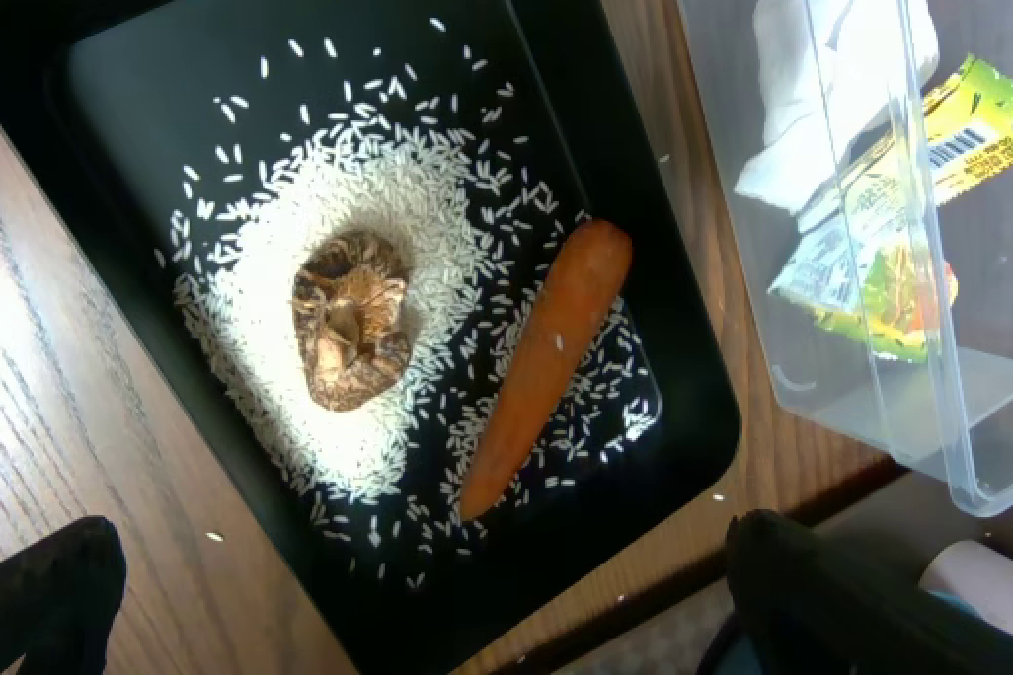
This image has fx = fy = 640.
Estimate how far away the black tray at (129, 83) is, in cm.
22.8
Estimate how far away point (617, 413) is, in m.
0.301
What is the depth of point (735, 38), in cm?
25.9
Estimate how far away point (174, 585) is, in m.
0.252
